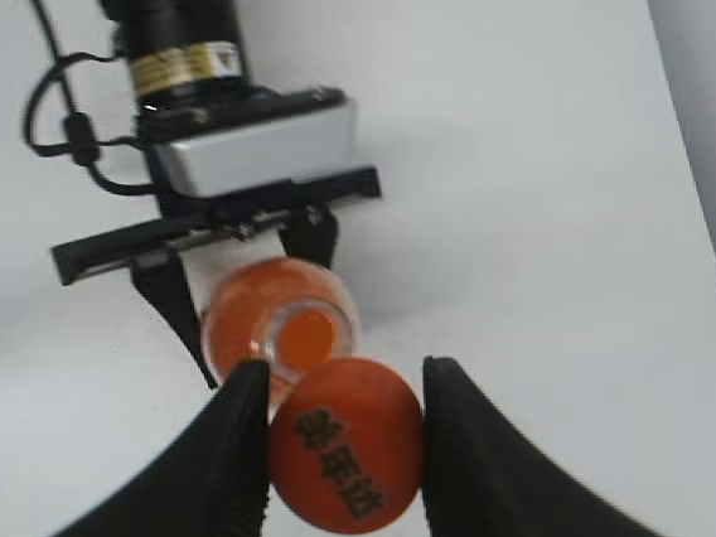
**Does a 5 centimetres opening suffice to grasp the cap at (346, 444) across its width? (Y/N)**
Y

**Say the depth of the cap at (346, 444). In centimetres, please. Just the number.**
10.3

